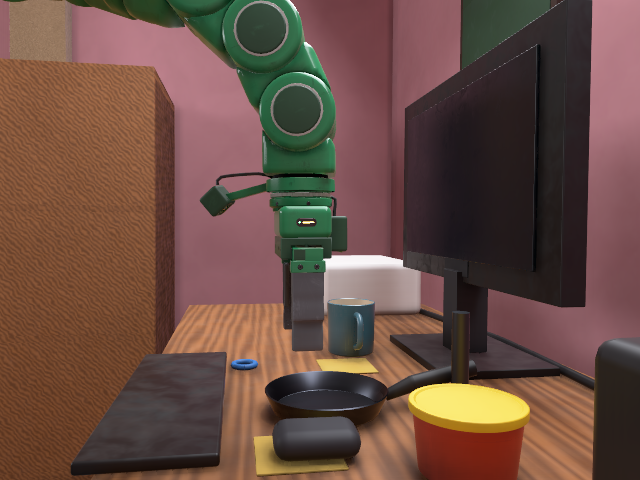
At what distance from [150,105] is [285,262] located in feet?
5.476

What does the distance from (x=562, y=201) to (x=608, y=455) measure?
38.5 centimetres

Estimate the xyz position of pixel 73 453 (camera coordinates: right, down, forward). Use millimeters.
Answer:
(-958, 829, 2029)

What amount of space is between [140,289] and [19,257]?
45.7 cm

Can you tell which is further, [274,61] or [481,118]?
[481,118]

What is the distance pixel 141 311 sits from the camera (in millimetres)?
2052

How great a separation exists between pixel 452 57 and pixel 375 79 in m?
0.833

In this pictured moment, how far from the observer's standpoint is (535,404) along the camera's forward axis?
706 millimetres

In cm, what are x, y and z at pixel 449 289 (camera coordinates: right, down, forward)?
(23.6, 9.0, 95.2)

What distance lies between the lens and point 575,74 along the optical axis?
640mm

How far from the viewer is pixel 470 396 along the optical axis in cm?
53.3

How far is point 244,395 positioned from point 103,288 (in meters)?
1.487

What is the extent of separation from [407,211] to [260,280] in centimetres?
171.7

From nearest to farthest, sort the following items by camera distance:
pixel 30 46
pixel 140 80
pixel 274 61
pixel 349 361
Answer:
pixel 274 61 → pixel 349 361 → pixel 140 80 → pixel 30 46

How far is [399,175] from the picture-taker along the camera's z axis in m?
2.764

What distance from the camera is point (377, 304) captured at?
136.5 centimetres

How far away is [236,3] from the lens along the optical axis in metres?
0.487

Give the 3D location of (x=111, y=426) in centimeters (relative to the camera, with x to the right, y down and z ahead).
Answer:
(-23.3, 20.8, 58.3)

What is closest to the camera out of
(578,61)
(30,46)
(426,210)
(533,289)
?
(578,61)

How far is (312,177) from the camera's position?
502 millimetres

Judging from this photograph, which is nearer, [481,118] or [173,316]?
[481,118]

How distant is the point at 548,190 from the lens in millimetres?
672
